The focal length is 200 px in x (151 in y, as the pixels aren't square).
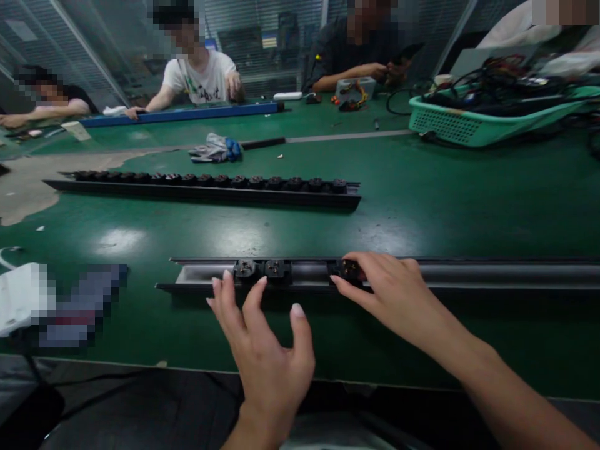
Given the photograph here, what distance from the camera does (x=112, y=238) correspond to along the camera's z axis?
355 millimetres

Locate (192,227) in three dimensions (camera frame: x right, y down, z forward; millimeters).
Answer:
(-230, 7, 389)

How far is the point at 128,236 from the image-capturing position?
0.36 meters

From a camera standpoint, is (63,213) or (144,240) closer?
(144,240)

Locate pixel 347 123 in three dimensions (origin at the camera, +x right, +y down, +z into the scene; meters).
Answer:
(0.177, -0.519, 0.818)

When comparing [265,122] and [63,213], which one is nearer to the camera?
[63,213]

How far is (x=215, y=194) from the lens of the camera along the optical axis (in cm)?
42.4

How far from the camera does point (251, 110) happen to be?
938 mm

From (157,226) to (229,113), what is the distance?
34.92 inches

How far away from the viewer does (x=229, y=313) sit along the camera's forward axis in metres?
0.18

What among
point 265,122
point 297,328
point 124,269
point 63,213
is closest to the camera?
point 297,328

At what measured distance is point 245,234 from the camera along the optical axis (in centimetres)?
37.5

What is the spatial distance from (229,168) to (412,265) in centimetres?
55.5

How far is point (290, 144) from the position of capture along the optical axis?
696mm

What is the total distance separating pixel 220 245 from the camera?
1.142 ft

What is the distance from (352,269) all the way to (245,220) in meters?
0.25

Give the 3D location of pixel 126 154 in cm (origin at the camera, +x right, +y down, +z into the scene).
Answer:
(-67.9, -36.8, 68.9)

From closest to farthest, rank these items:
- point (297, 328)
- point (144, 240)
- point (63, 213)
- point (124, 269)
point (297, 328) < point (124, 269) < point (144, 240) < point (63, 213)

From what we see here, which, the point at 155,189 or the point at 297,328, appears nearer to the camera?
the point at 297,328

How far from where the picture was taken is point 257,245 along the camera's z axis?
35.5 centimetres

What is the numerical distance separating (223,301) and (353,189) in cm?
38.5

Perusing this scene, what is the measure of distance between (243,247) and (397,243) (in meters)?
0.27

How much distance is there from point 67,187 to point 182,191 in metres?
0.39
